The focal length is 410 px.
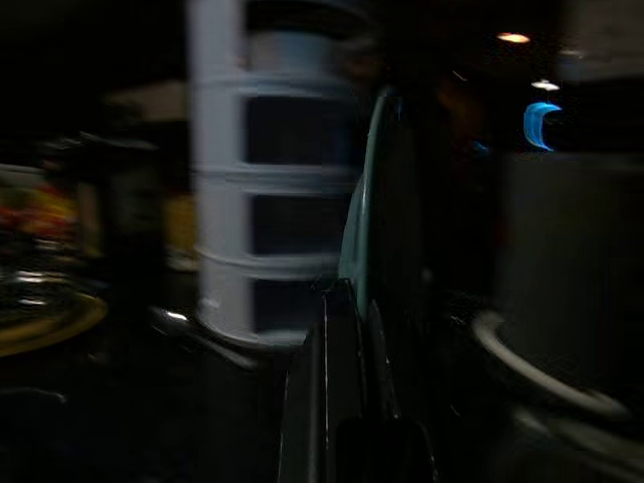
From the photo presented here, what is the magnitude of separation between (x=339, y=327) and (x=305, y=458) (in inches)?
1.03

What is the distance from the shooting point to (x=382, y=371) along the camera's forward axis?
7.3 cm

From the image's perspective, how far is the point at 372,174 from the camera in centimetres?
11.4

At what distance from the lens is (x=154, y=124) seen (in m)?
0.830

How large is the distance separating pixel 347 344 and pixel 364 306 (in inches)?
0.55

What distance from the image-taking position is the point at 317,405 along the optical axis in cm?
6.8

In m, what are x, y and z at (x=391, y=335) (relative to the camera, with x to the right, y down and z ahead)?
(0.014, 0.019, 0.079)

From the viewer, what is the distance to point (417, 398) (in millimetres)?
67

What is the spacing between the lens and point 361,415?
0.066 metres

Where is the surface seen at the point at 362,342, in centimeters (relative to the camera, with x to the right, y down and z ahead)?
(0.8, 2.1, 8.0)

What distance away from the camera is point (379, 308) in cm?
8.7

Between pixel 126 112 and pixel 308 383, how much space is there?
3.021 ft

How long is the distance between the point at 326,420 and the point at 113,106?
37.27 inches

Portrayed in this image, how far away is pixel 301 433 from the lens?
66 mm

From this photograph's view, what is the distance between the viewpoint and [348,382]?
0.071m

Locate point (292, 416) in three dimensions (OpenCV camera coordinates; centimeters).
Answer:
(-0.5, 3.1, 7.0)
